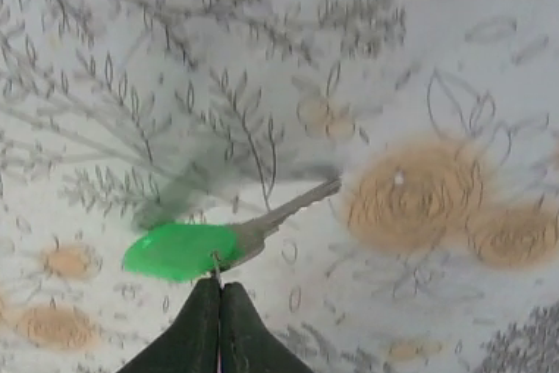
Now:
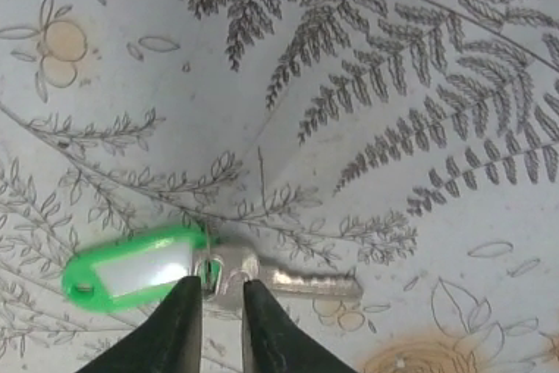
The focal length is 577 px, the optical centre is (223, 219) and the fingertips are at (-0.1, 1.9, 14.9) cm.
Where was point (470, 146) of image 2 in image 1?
out of view
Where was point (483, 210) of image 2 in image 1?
out of view
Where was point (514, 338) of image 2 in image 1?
[522, 141]
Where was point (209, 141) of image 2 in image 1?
out of view
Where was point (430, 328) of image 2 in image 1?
[428, 134]
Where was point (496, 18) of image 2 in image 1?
out of view
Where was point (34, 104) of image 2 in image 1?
out of view
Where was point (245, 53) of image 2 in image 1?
out of view
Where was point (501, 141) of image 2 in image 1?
out of view
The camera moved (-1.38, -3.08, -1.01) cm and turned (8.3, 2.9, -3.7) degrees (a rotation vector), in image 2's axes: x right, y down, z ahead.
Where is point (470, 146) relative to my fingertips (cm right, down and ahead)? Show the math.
Same point in image 1: out of view, so can't triangulate
Estimated depth ~ 14.7 cm
Right of the camera = (x - centre x) * depth / focal length = (470 - 223) * 14.7 / 577 = 6.3 cm
Down from the camera = (y - centre y) * depth / focal length = (146 - 219) * 14.7 / 577 = -1.9 cm
Offset = (right, down, depth) - fingertips = (6.3, -1.9, 14.7) - (-0.1, 1.9, 14.9) = (6.4, -3.8, -0.2) cm
Between the fingers? no
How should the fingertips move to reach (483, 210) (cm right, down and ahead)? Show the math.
Same point in image 1: out of view, so can't triangulate
Estimated depth ~ 15.8 cm
Right of the camera = (x - centre x) * depth / focal length = (483 - 223) * 15.8 / 577 = 7.1 cm
Down from the camera = (y - centre y) * depth / focal length = (210 - 219) * 15.8 / 577 = -0.2 cm
Offset = (right, down, depth) - fingertips = (7.1, -0.2, 15.8) - (-0.1, 1.9, 14.9) = (7.2, -2.1, 0.9) cm
Between the fingers? no
